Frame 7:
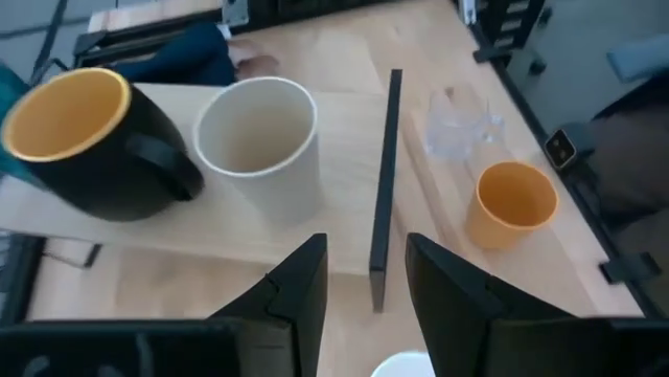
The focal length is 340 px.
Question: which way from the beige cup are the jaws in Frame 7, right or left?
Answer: left

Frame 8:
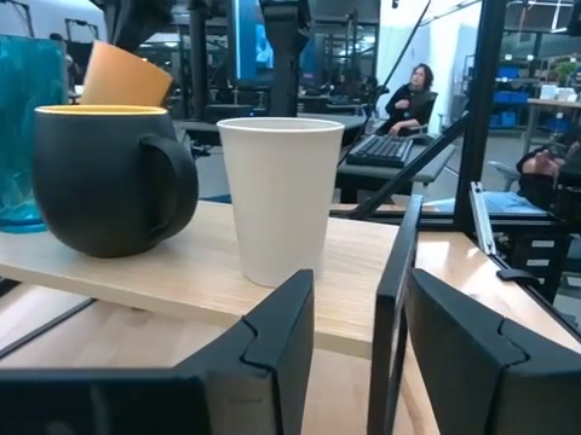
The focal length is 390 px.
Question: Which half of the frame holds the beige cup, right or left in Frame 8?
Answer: left

